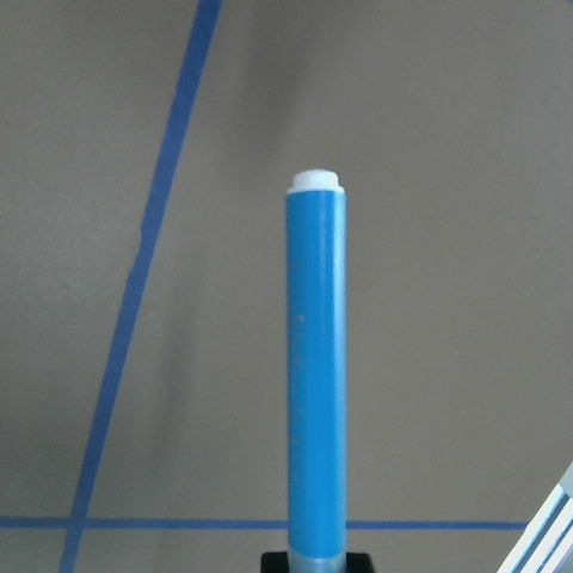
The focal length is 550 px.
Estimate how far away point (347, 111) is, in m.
0.284
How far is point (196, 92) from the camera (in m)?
0.262
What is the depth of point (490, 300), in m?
0.368
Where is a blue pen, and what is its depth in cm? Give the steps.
Position in the image: (316, 197)
Edges: (288, 371), (344, 371)
Size in the image = 344 - 288 = 56 px
Actual size ≈ 1.3 cm
Depth = focal length * actual size / size in the image = 550 * 1.3 / 56 = 12.8 cm
